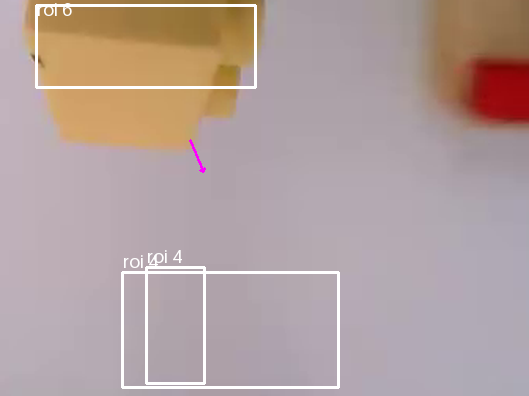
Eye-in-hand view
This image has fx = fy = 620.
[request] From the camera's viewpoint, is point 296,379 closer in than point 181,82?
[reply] No.
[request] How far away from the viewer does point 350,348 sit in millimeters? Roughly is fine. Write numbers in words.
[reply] Three hundred eighty-one millimetres.
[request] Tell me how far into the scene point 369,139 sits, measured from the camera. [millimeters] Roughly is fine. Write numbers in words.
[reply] Three hundred thirty millimetres.
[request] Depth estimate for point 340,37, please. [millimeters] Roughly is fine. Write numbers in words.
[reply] Three hundred ten millimetres.
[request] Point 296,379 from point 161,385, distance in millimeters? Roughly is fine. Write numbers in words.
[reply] Eighty-six millimetres.
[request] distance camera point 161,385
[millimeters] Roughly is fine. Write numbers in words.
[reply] Three hundred ninety-six millimetres.
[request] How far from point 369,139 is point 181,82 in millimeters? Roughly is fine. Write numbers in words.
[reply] Two hundred seventy-three millimetres.
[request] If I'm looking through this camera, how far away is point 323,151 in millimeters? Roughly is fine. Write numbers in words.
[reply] Three hundred thirty-three millimetres.
